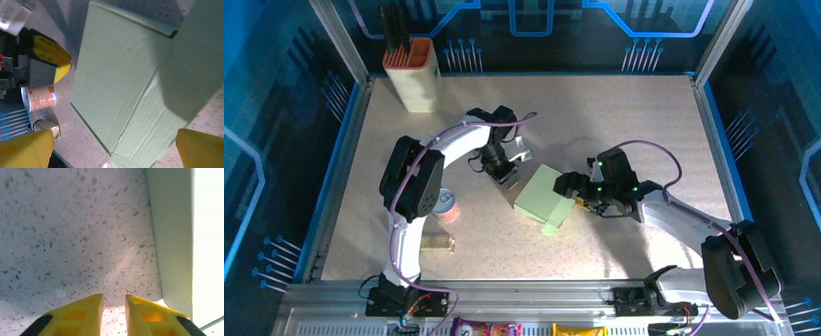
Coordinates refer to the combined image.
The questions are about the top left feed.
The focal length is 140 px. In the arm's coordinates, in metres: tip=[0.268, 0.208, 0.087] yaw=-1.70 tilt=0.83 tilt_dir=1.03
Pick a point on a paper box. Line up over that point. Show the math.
Paper box: at (119, 73)
Going straight down, the gripper lands at: (144, 120)
Offset right in the image ≈ -0.027 m
Offset up in the image ≈ 0.039 m
Image right, in the arm's axes = (cos(yaw), sin(yaw)) = (cos(-1.70), sin(-1.70)) = (-0.129, -0.992)
Image up, in the arm's axes = (-sin(yaw), cos(yaw)) = (0.992, -0.129)
Move = offset right × image right + offset up × image up = -0.027 × (-0.129, -0.992) + 0.039 × (0.992, -0.129) = (0.042, 0.022) m
New position = tip + move = (0.268, 0.208) + (0.042, 0.022) = (0.310, 0.230) m
Length of the move = √(0.042² + 0.022²) = 0.047 m
Lined up before the move (within 0.02 m)? 0.047 ≥ 0.02, so no
